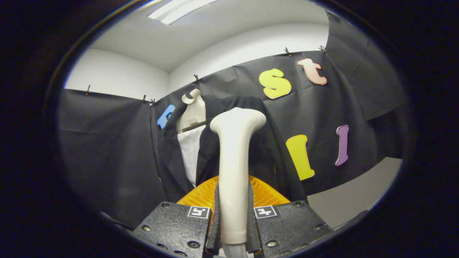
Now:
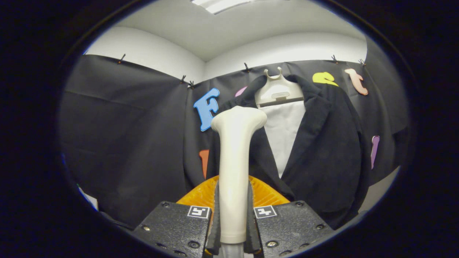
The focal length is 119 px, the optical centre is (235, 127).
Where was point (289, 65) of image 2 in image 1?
[236, 69]
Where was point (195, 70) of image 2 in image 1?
[159, 84]
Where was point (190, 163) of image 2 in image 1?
[164, 176]
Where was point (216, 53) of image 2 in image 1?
[177, 63]
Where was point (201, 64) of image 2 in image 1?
[165, 75]
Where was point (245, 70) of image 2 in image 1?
[195, 82]
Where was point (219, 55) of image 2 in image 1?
[180, 64]
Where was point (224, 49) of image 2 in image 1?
[183, 58]
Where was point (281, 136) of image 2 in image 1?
[189, 160]
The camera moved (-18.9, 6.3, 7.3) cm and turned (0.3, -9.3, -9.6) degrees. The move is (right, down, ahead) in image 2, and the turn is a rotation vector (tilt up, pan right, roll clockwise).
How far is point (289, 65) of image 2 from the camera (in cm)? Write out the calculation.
Match in image 1: (236, 69)
Lens distortion: too large to triangulate
Depth by eye ≈ 72.9 cm
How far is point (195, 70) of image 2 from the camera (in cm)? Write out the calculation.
Match in image 1: (159, 84)
Lens distortion: too large to triangulate
Depth by eye ≈ 154.1 cm
